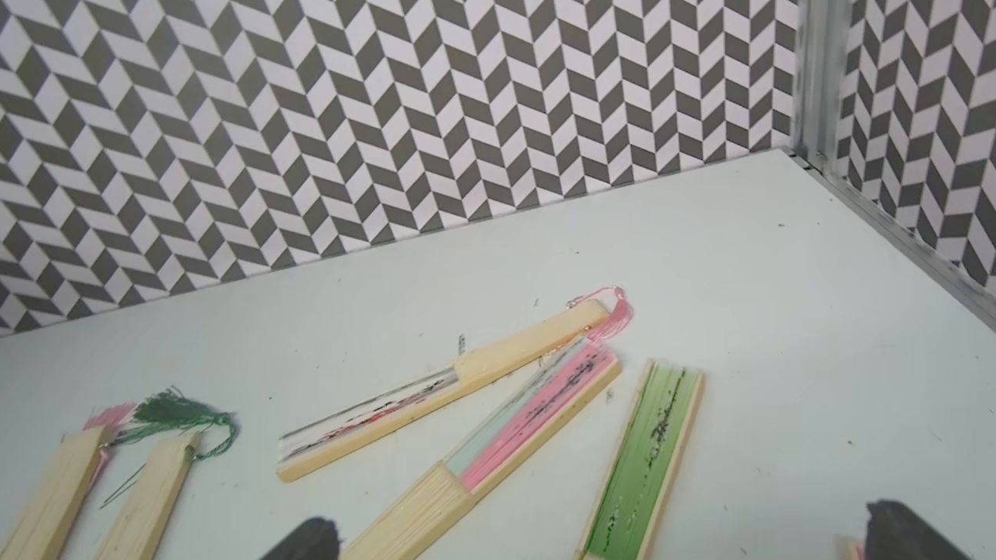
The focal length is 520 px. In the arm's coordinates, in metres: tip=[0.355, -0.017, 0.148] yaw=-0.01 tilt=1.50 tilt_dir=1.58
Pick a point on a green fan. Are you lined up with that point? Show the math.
Green fan: at (646, 459)
Spot straight below the gripper: below the image
Error right in the image ≈ 0.029 m
Error up in the image ≈ 0.112 m
Image right, in the arm's axes = (cos(yaw), sin(yaw)) = (cos(-0.01), sin(-0.01)) = (1.000, -0.010)
Image up, in the arm's axes = (-sin(yaw), cos(yaw)) = (0.010, 1.000)
Move = error right × image right + error up × image up = 0.029 × (1.000, -0.010) + 0.112 × (0.010, 1.000) = (0.030, 0.112) m
Goal = tip + move = (0.355, -0.017) + (0.030, 0.112) = (0.385, 0.095) m
Distance to move = √(0.030² + 0.112²) = 0.116 m
Lined up (within 0.02 m)? 0.116 ≥ 0.02, so no
